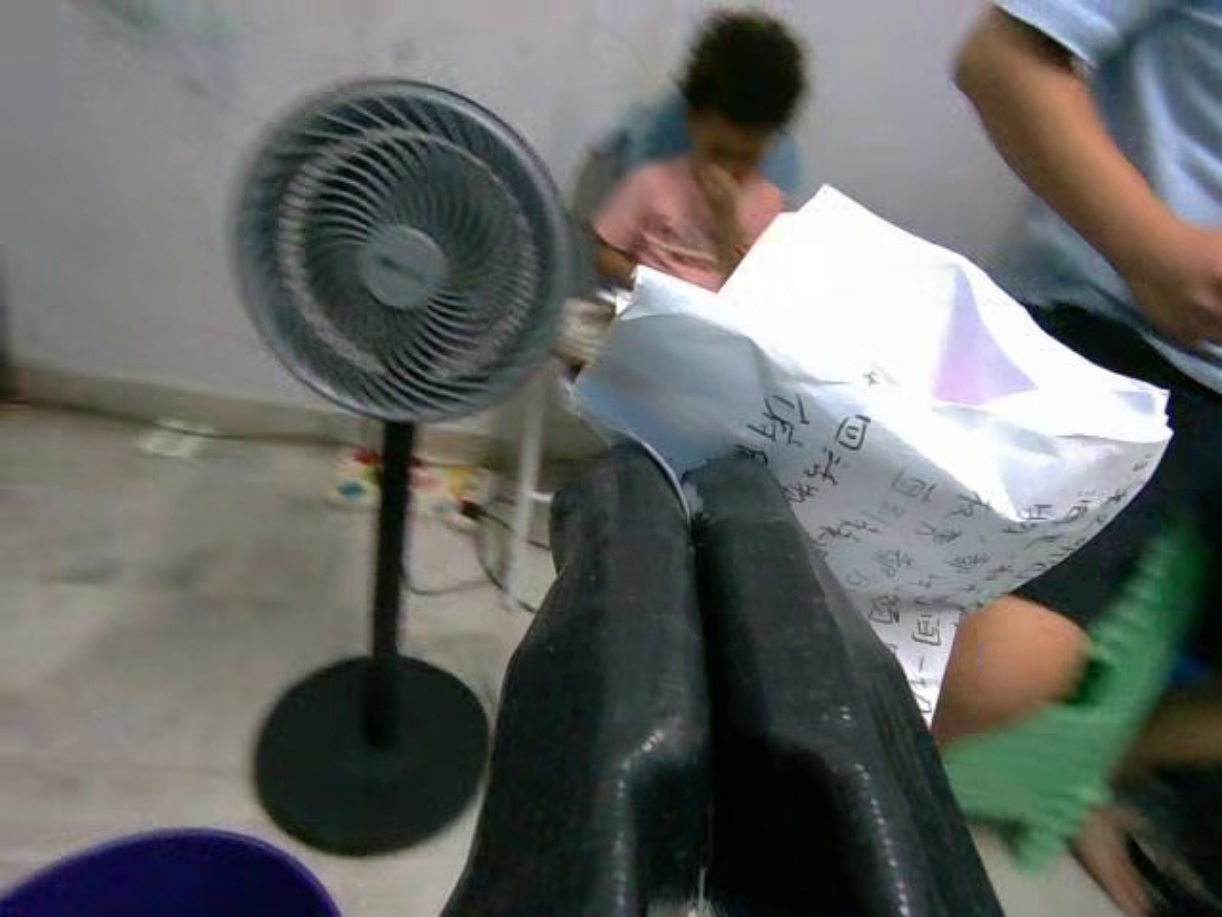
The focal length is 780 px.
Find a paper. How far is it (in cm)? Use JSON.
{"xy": [948, 449], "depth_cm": 9.5}
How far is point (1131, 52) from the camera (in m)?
0.699
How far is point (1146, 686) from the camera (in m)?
0.878
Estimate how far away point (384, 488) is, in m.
0.798
